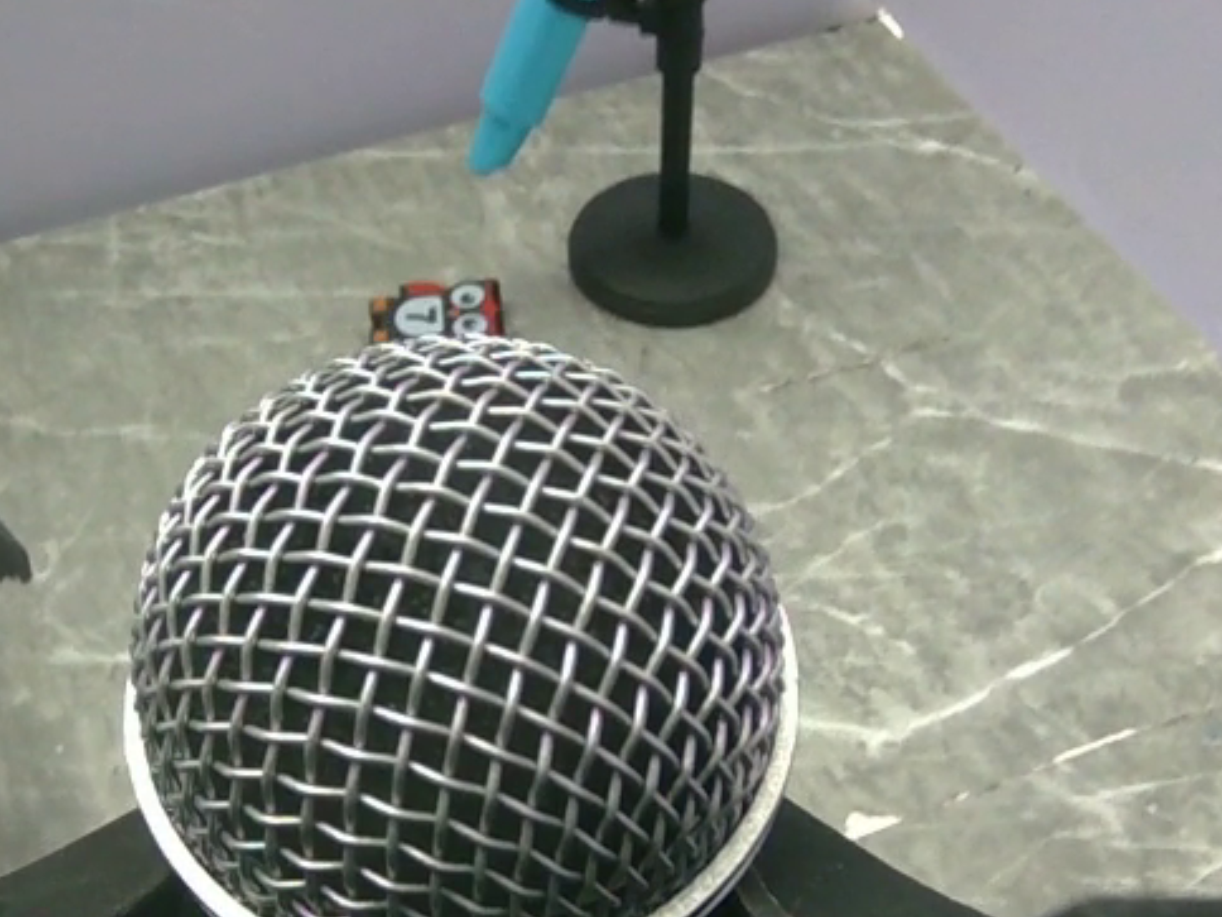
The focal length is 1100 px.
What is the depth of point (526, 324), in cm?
59.2
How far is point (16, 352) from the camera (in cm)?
60.3
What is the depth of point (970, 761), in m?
0.44
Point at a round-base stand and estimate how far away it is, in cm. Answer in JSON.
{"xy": [667, 281], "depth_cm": 58.2}
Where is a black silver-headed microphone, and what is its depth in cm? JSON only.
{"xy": [458, 721], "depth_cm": 7.1}
